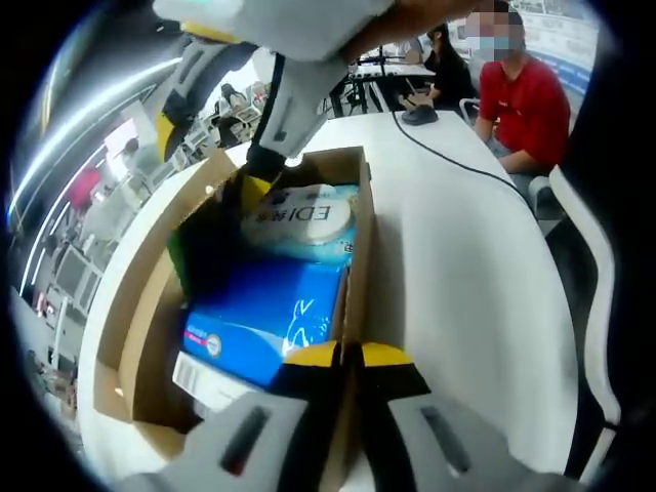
(1) From this vantage point, how far off is the spot at (451, 299)?
Solution: 176 mm
(2) Compute the depth of the spot at (260, 327) in camera coordinates.
Solution: 134 mm
(3) Which is closer to where the photo was taken from, the spot at (273, 113) or the spot at (398, 344)?
Solution: The spot at (273, 113)
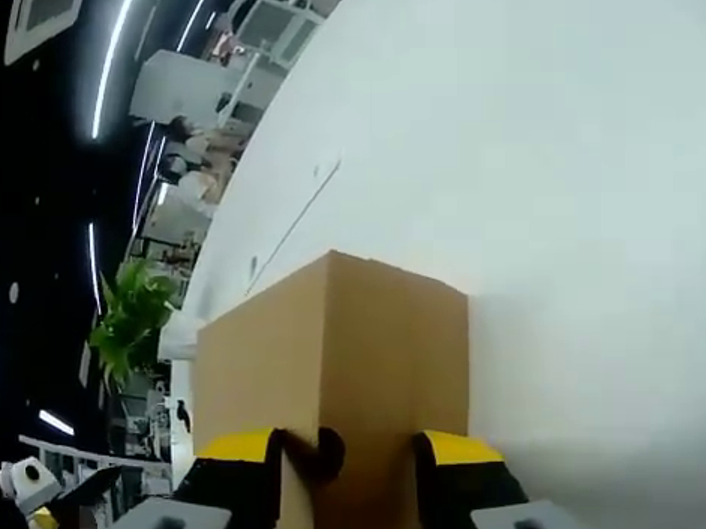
(4) From this vantage point, how far off is the spot at (379, 45)?
Solution: 347 mm
(5) Compute the depth of the spot at (469, 316) in camera coordinates.
Solution: 169 mm
(6) Which is closer to where the photo was taken from, the spot at (248, 125) or the spot at (541, 484)?
Solution: The spot at (541, 484)
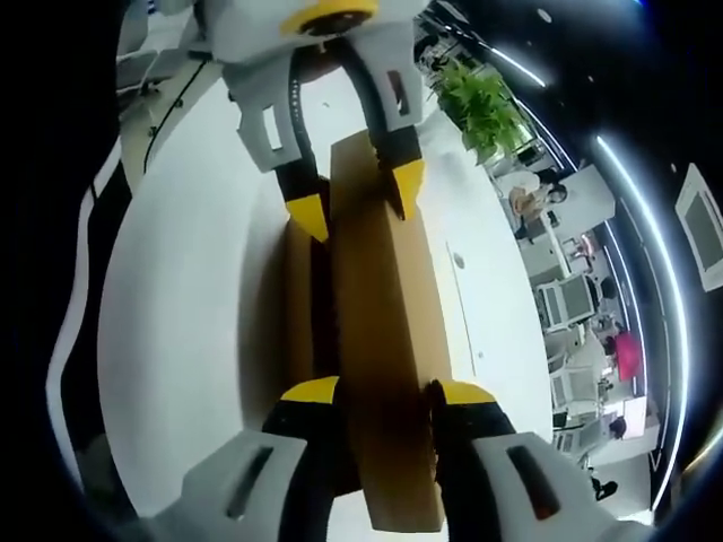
(7) From this vantage point, how far off is the spot at (551, 115)?
Solution: 3222 mm
(8) Compute the depth of the spot at (427, 206) in camera coordinates.
Solution: 520 mm
(9) Which is closer to where the photo was taken from, the spot at (231, 338) or the spot at (551, 127)?
Solution: The spot at (231, 338)
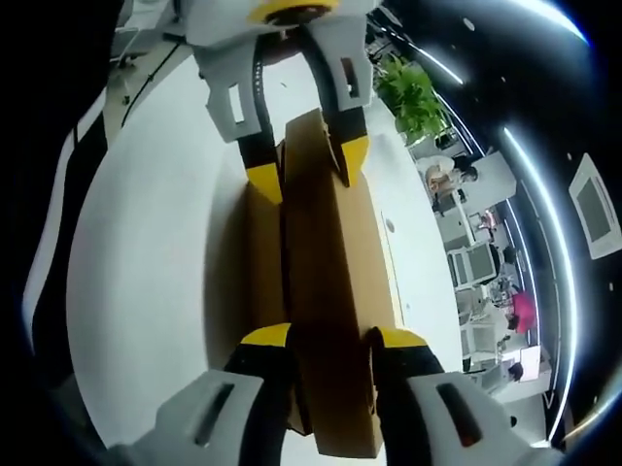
(10) From this vantage point, how far off is the spot at (491, 238)?
Solution: 3929 mm
(11) Compute the depth of the spot at (323, 217) in camera coordinates.
Solution: 133 mm
(12) Which is closer to where the photo was taken from, the spot at (230, 193) or the spot at (463, 215)?
Solution: The spot at (230, 193)
